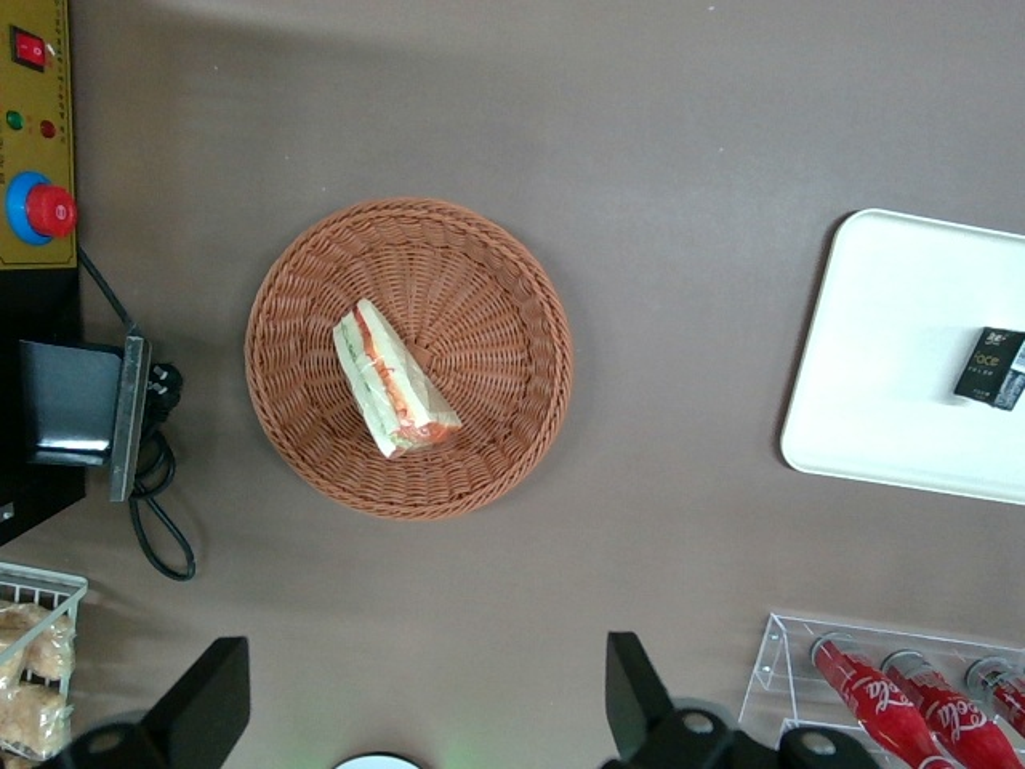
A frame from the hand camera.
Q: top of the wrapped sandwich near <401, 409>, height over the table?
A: 119mm
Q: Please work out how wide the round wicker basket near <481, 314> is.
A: 299mm
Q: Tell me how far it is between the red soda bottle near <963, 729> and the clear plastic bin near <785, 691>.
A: 167mm
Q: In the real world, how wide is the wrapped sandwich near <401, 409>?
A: 59mm
